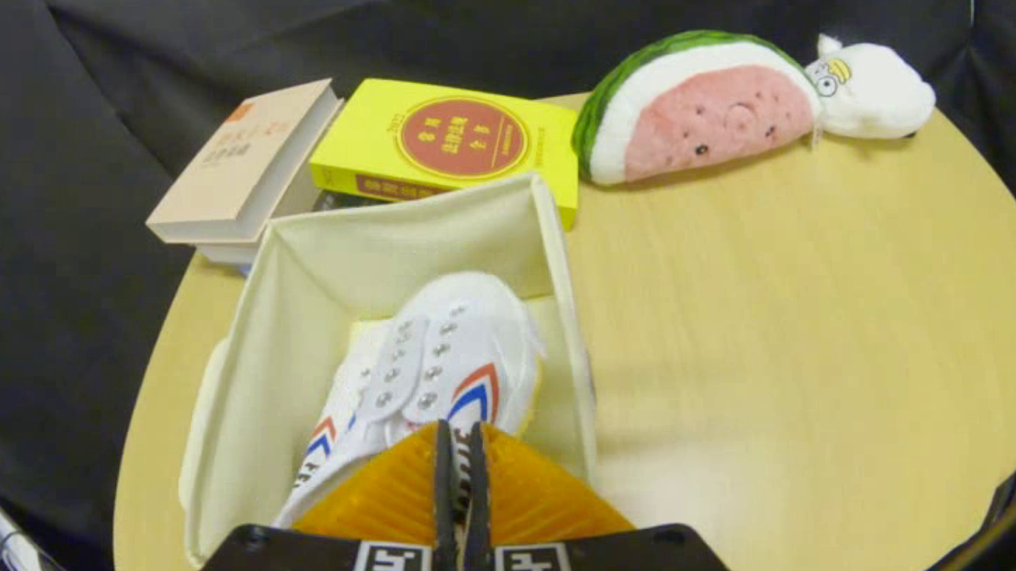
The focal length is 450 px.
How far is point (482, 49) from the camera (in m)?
0.586
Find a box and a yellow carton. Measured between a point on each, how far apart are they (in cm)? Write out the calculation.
Box: at (344, 263), depth ≈ 29.5 cm
Yellow carton: at (425, 139), depth ≈ 43.3 cm
Offset in the image plane ≈ 13.3 cm
Depth offset = 43.3 - 29.5 = 13.8 cm
Total distance = sqrt(offset in the image plane^2 + depth offset^2) = sqrt(13.3^2 + 13.8^2) = 19.2 cm
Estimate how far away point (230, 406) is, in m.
0.209
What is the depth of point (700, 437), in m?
0.260
